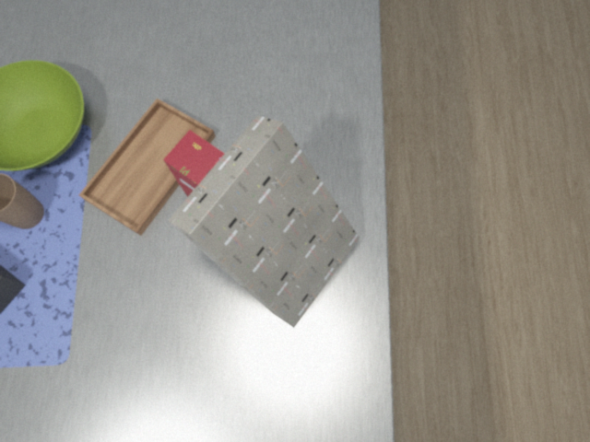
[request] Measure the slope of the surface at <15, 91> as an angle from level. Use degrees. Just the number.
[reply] 49
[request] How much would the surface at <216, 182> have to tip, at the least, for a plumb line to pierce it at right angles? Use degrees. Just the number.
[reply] 32
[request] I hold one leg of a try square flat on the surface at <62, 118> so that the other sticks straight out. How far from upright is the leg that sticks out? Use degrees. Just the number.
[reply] 6
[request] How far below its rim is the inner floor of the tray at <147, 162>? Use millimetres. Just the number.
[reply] 14
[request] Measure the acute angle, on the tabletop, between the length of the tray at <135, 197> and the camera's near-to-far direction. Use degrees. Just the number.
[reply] 37
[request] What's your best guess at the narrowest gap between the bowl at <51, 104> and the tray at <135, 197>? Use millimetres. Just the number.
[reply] 48
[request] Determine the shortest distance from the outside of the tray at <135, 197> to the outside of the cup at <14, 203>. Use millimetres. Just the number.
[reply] 54
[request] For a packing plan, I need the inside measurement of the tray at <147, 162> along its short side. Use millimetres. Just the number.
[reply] 92
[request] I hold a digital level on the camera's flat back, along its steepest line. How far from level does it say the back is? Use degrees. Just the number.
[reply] 18
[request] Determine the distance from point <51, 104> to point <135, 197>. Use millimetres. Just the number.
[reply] 206
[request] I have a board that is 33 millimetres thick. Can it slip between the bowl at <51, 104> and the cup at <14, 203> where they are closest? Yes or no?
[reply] no
